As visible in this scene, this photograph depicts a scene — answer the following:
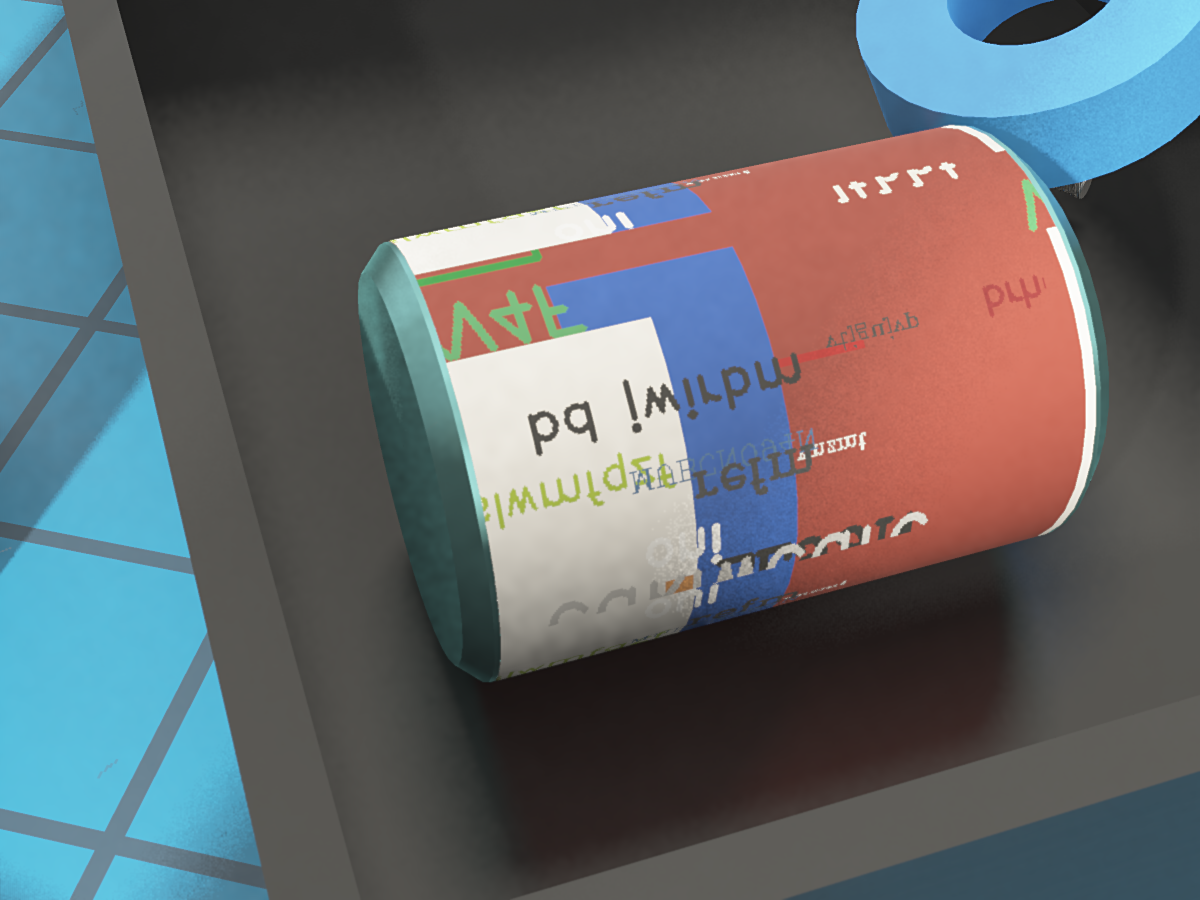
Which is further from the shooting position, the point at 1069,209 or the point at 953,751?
the point at 1069,209

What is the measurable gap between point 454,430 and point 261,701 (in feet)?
0.186

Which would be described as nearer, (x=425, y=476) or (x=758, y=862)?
(x=758, y=862)

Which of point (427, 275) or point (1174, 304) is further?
point (1174, 304)

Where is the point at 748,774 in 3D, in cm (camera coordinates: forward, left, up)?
(29.2, -2.5, -5.4)

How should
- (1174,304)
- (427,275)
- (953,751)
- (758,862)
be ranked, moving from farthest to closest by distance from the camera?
(1174,304)
(953,751)
(427,275)
(758,862)

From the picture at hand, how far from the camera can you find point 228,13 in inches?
17.97

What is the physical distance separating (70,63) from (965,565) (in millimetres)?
263

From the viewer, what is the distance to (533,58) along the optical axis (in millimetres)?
442

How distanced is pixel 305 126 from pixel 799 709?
0.200m

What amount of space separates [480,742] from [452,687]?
1.3cm

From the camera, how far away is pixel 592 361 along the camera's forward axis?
0.261 metres

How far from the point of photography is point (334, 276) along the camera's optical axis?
382 mm

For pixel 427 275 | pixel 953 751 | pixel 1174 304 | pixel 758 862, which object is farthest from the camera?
pixel 1174 304

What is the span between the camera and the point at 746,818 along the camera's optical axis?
28.6 centimetres

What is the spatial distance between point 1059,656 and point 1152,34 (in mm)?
109

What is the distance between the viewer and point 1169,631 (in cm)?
31.3

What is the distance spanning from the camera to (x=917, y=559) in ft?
0.963

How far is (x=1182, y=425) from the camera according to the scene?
350mm

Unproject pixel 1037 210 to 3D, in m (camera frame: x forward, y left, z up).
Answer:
(0.281, -0.070, 0.038)

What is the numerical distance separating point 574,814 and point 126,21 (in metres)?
0.266

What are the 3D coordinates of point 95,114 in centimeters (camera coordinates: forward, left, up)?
(30.0, 8.6, 5.7)

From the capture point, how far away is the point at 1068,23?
45.3cm
